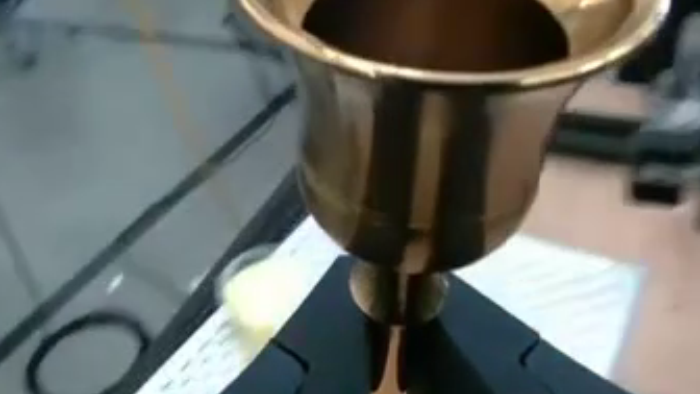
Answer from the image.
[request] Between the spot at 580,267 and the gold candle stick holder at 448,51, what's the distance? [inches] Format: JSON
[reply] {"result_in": 14.3}
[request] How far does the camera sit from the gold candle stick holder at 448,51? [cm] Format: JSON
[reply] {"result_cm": 8.9}
